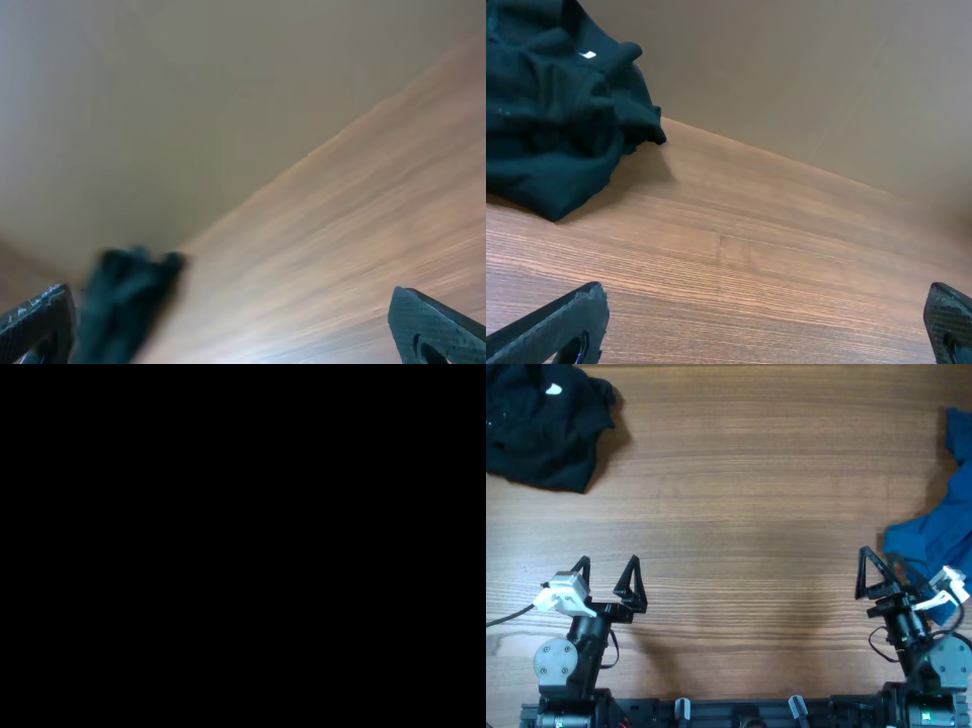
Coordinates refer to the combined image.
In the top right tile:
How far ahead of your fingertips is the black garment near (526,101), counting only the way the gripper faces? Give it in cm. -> 22.4
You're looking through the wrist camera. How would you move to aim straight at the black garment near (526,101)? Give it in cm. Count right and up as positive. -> (-21.9, 0.9)
